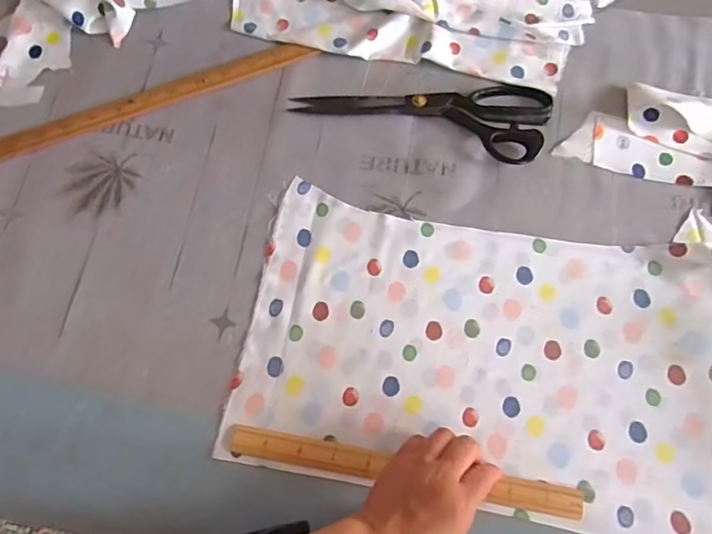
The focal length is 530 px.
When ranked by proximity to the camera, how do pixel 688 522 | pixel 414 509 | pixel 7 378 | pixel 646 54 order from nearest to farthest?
pixel 414 509
pixel 688 522
pixel 7 378
pixel 646 54

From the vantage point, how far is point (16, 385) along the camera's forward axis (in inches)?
21.34

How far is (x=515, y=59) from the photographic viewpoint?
0.646 meters

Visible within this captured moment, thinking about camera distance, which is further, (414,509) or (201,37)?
(201,37)

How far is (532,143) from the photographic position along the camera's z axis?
0.593 meters

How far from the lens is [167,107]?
652mm

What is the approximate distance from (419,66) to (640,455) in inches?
19.16

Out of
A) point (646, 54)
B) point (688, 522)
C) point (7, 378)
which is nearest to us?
point (688, 522)

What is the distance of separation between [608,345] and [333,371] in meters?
0.281

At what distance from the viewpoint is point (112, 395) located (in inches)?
21.14

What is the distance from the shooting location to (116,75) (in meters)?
0.666

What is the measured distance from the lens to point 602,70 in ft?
2.096

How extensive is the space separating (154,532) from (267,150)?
41.5 cm

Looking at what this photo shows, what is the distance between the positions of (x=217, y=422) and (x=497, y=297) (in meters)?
0.313

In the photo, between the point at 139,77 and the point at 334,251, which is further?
the point at 139,77

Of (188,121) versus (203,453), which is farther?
(188,121)

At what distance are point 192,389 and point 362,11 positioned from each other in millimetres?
495

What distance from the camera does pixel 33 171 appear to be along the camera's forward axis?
0.629m

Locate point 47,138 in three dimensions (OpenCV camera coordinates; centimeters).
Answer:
(-37.0, -15.4, 63.8)

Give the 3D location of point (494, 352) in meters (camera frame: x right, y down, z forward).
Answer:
(0.141, 0.087, 0.542)

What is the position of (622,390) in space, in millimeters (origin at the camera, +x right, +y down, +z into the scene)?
(264, 122, 526)

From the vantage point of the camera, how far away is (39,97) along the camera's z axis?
669mm

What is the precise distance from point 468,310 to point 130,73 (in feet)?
1.656
